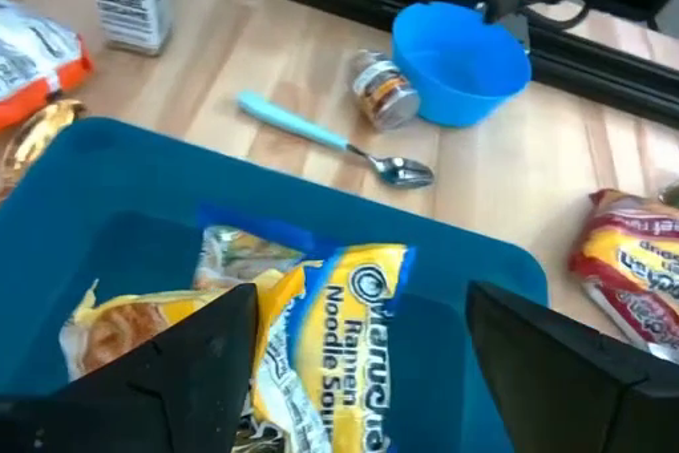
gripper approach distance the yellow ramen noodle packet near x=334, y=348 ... 68 millimetres.
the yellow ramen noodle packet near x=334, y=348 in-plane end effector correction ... Left by 9 millimetres, then down by 60 millimetres.
